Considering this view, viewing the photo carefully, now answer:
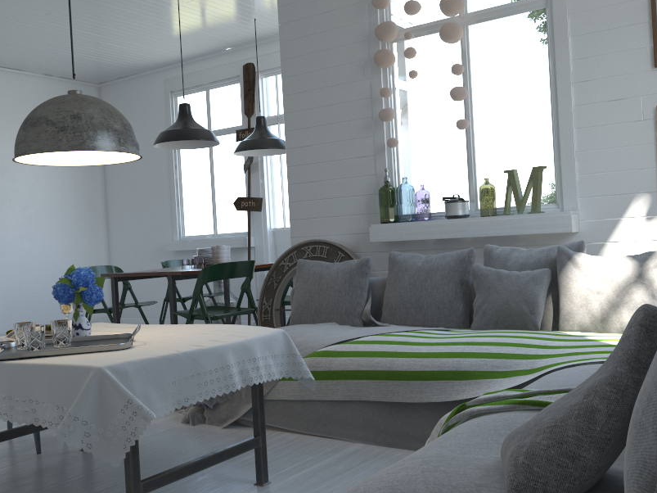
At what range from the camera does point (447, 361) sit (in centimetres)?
380

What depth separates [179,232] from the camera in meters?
10.1

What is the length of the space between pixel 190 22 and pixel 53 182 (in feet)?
11.4

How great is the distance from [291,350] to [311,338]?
38.4 inches

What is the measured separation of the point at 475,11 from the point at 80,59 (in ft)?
20.1

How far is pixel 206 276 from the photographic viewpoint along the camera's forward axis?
231 inches

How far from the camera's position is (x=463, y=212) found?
5.08 metres

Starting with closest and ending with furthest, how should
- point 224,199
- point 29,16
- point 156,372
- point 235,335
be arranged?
point 156,372 < point 235,335 < point 29,16 < point 224,199

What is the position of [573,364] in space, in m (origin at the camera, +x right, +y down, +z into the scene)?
(1.12, 0.54, 3.36)

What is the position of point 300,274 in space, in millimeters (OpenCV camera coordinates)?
(-204, 207, 5308)

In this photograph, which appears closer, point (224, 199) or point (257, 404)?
point (257, 404)

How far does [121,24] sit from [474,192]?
4.91 metres

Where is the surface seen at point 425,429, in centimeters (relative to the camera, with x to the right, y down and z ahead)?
(51, 95, 380)

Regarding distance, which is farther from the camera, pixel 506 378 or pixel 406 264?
pixel 406 264

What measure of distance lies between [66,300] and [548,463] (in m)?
2.48

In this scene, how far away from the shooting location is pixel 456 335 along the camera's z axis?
13.7ft

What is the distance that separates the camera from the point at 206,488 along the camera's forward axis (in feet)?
11.1

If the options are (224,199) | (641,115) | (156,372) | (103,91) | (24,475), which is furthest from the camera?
(103,91)

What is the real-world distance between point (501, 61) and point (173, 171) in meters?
6.05

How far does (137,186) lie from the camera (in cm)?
1052

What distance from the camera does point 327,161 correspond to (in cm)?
583

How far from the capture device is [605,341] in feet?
12.0

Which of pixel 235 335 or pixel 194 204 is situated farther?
pixel 194 204
